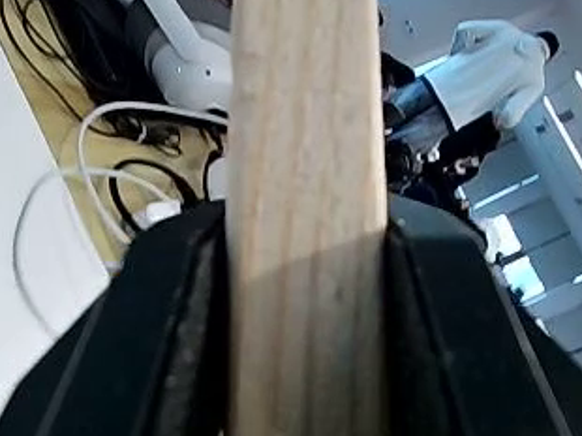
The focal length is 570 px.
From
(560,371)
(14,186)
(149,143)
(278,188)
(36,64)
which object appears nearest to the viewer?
(560,371)

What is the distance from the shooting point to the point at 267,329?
0.251 ft

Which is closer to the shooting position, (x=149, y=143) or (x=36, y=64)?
(x=36, y=64)

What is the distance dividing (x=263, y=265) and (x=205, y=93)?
0.517 metres

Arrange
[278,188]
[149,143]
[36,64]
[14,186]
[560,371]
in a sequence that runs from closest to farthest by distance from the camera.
[560,371]
[278,188]
[14,186]
[36,64]
[149,143]

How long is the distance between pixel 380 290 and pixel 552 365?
2.4cm

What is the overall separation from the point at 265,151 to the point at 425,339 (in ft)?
0.114

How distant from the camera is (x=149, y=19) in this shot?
0.555 metres

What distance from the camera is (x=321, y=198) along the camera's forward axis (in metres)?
0.080

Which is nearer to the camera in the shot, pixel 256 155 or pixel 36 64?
pixel 256 155

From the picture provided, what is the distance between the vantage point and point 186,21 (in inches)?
21.46

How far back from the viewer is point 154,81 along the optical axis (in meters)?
0.572

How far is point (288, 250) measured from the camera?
79 mm

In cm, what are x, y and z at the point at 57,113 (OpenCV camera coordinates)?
(-19.0, -8.5, 46.0)

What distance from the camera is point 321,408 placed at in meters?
0.076

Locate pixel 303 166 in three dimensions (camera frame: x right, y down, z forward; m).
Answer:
(0.002, -0.007, 0.081)

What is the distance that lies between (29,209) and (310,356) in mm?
343

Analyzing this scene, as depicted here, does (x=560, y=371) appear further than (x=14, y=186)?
No

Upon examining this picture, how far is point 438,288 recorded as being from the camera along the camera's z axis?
6.8 cm

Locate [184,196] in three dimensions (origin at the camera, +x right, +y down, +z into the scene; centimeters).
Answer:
(-10.5, -2.2, 56.3)

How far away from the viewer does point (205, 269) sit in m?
0.074
